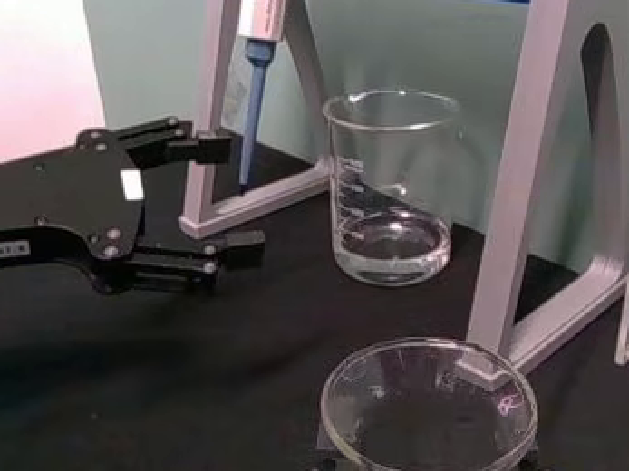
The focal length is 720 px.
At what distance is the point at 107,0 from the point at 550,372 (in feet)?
2.59

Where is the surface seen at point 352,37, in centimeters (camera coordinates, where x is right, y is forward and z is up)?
(3.3, 60.7, 17.1)

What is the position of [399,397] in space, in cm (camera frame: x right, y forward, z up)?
(2.1, 17.2, -3.9)

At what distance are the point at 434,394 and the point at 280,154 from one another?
0.58 metres

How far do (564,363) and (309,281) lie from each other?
0.605ft

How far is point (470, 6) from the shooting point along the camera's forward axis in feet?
1.63

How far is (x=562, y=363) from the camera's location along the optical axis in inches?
16.08

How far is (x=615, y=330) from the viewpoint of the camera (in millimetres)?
431

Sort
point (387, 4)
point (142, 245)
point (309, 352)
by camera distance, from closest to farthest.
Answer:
1. point (142, 245)
2. point (309, 352)
3. point (387, 4)

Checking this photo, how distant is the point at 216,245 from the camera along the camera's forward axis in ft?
1.10

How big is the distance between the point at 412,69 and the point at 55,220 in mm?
332

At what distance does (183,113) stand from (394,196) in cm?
49.5

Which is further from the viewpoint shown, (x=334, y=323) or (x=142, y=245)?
(x=334, y=323)

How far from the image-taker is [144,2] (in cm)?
87.8

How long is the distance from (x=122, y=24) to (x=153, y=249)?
2.307ft

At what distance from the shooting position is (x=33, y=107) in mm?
1034

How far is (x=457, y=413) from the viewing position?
0.556ft

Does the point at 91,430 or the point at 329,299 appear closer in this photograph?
the point at 91,430

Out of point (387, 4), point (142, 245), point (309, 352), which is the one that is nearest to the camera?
point (142, 245)

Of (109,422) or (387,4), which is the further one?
(387,4)

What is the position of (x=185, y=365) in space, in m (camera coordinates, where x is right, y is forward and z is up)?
(-0.074, 0.431, -0.075)

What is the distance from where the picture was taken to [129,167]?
1.161 ft

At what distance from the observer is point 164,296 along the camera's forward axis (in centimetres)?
49.8
